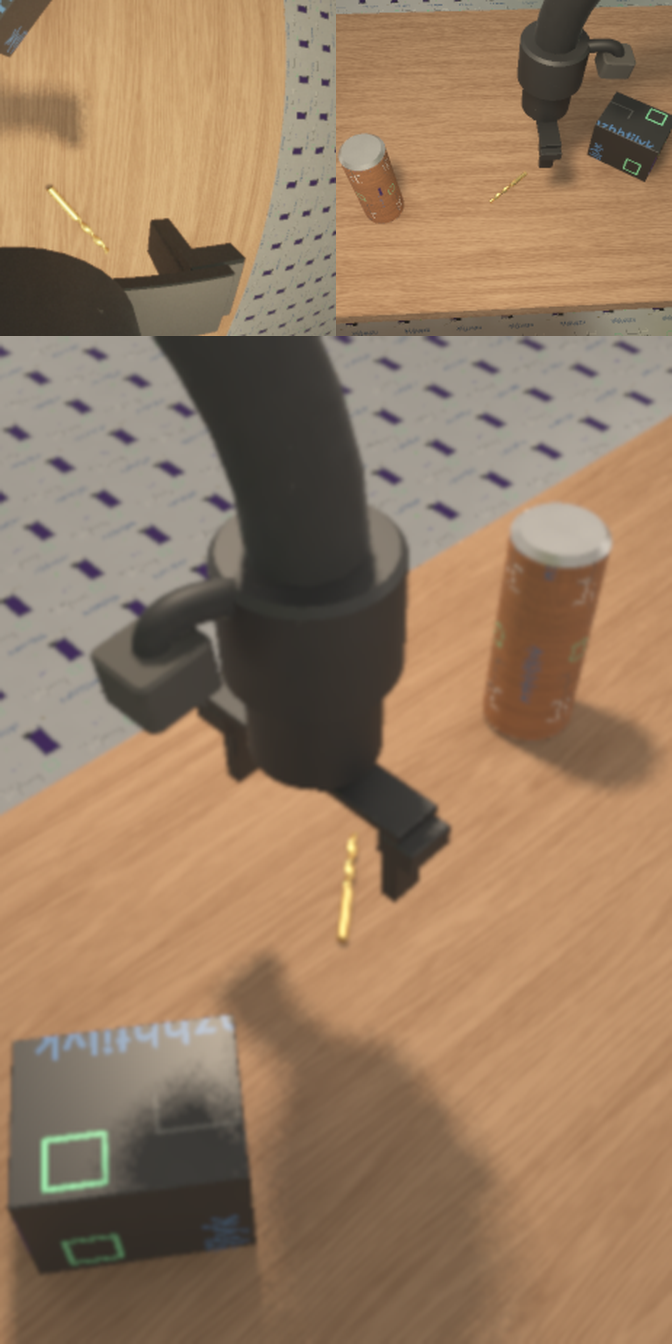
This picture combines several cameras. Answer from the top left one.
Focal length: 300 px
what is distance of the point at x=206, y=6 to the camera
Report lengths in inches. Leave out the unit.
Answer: 8.2
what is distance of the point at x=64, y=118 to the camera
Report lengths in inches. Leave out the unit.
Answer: 7.8
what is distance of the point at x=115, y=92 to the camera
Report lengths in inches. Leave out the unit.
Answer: 8.0
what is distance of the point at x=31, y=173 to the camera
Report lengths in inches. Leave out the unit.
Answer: 8.0
